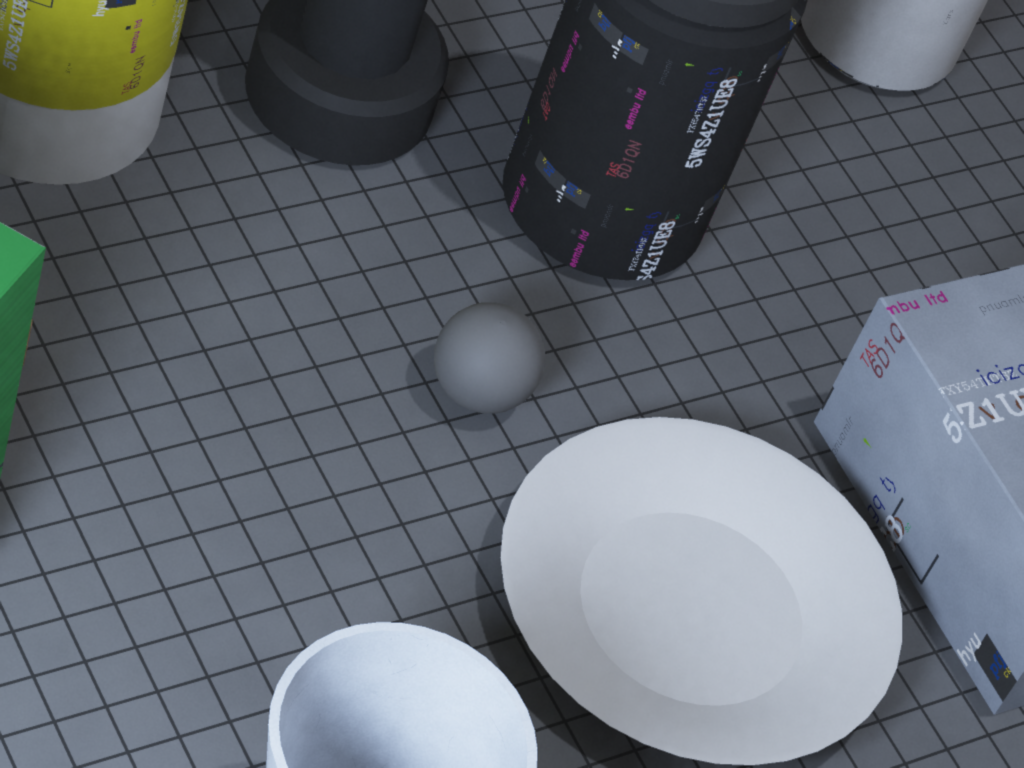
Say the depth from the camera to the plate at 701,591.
106.3 cm.
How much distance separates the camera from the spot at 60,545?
101.4 cm.
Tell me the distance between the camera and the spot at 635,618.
104.9 cm.
